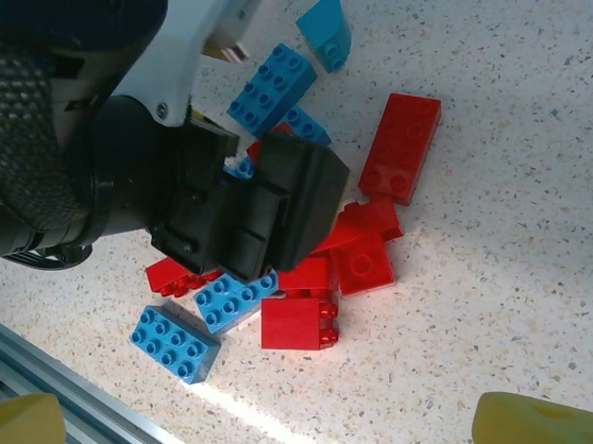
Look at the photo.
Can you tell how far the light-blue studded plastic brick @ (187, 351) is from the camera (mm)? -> 293
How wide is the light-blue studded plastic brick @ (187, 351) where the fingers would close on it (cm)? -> 3.4
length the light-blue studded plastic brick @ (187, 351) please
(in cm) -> 6.6
